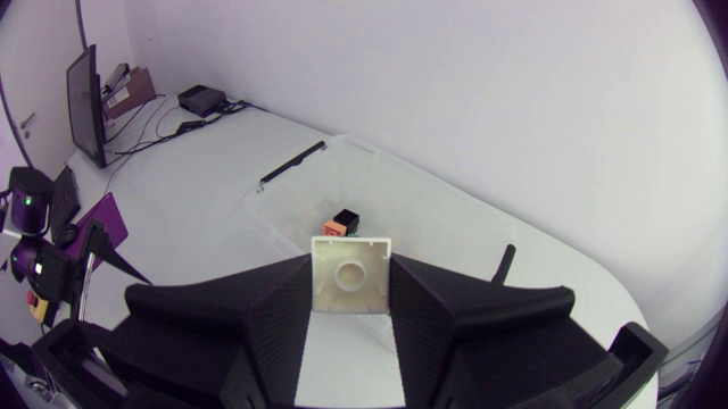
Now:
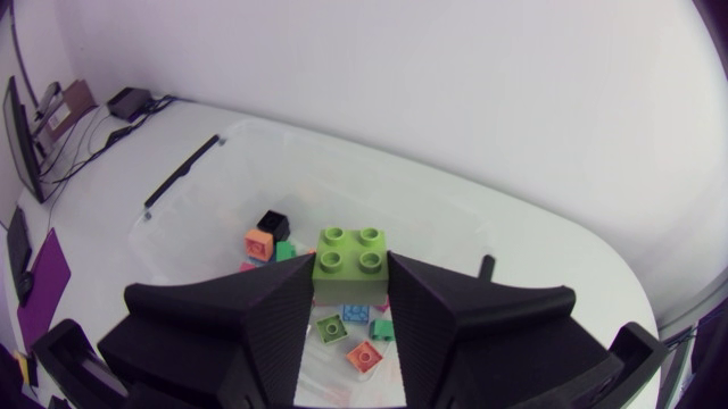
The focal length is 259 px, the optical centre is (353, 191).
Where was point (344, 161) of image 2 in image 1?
[403, 180]
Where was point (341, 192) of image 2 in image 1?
[400, 204]
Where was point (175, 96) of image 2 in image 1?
[249, 102]
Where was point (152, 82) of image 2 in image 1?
[227, 84]
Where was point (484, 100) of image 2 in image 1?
[521, 141]
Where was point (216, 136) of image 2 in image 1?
[322, 142]
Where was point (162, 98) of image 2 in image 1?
[236, 102]
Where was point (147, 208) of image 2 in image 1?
[263, 183]
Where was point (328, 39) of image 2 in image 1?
[402, 77]
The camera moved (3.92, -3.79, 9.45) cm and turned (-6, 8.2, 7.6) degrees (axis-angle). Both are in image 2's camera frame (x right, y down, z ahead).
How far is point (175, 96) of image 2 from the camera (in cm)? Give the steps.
In image 1: (249, 102)
Lens distortion: too large to triangulate
Depth by eye ≈ 63.5 cm
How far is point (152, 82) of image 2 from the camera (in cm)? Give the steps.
In image 1: (227, 84)
Lens distortion: too large to triangulate
Depth by eye ≈ 62.5 cm
